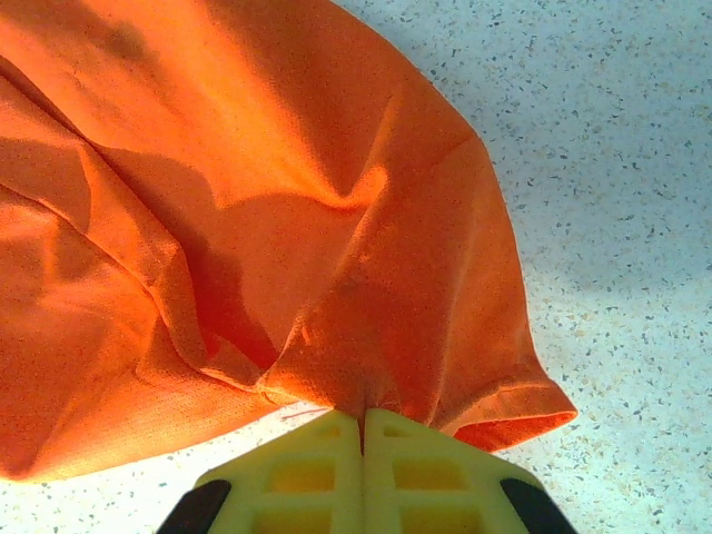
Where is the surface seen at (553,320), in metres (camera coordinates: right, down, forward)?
(0.097, 0.025, 0.215)

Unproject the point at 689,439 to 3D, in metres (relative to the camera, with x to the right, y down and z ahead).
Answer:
(0.156, 0.079, 0.203)

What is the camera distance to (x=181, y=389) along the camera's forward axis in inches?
7.37

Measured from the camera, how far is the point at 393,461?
0.069m

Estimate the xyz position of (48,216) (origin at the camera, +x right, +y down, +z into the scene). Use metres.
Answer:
(-0.162, -0.029, 0.225)

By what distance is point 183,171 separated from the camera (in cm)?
22.1

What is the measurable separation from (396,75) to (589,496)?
21.6cm

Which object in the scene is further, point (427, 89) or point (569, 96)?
point (569, 96)

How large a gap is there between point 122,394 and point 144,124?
135mm

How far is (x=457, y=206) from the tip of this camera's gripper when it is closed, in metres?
0.090

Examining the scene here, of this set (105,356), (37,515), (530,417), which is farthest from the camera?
(37,515)

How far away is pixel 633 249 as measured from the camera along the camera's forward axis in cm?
21.5

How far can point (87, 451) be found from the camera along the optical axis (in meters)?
0.191

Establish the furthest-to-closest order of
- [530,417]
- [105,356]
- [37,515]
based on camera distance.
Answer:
[37,515] → [105,356] → [530,417]

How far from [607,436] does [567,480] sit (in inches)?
1.12

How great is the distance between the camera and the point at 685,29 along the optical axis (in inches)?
8.79

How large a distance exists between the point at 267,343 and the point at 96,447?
87 mm

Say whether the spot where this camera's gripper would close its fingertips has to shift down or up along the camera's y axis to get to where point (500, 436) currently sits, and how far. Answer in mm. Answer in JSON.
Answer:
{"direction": "down", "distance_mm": 35}

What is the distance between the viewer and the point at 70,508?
231 millimetres

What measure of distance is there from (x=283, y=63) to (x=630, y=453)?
0.795ft

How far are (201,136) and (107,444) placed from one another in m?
0.150

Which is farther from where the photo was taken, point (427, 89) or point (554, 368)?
point (554, 368)

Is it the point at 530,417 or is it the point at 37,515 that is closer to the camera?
the point at 530,417

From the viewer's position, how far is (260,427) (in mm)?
223

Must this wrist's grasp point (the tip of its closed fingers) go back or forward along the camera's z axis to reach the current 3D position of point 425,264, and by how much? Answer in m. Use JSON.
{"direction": "forward", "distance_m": 0.047}

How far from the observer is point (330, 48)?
199 millimetres

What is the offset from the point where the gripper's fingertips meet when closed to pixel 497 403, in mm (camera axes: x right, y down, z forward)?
(51, 15, 70)
